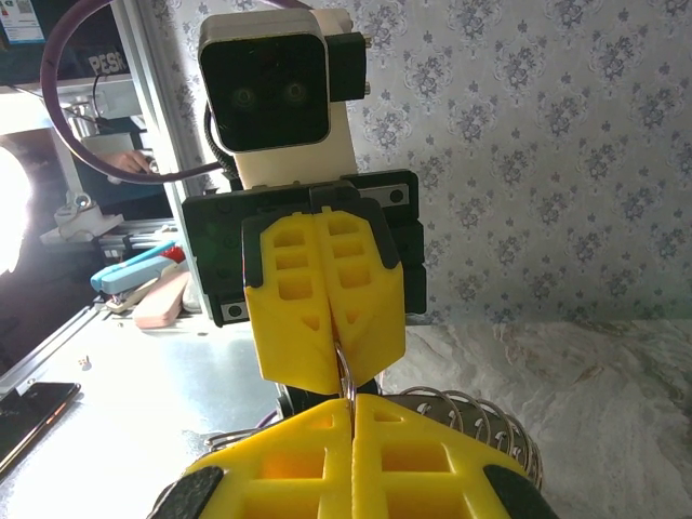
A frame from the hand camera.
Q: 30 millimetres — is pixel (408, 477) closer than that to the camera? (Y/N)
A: N
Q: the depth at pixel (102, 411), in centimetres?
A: about 55.6 centimetres
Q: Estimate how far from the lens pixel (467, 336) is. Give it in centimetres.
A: about 62.1 centimetres
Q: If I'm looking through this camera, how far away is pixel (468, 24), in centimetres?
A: about 52.7 centimetres
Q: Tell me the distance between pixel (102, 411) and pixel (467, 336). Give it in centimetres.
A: about 51.5 centimetres
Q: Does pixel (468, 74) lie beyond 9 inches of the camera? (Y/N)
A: Y
